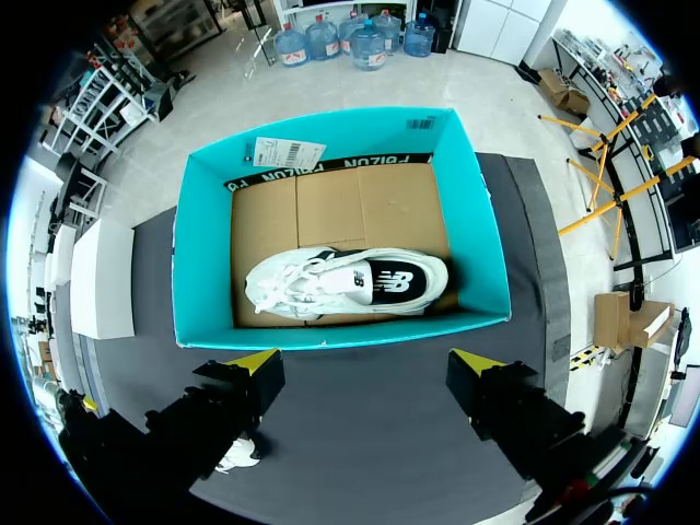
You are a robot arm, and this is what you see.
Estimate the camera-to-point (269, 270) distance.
30.9 cm.
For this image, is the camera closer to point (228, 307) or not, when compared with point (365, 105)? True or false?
True.
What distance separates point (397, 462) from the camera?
32.4 cm.
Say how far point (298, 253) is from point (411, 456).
42.4 cm.
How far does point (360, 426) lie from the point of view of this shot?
33.8 cm.
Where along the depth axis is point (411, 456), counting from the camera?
32.5 cm.
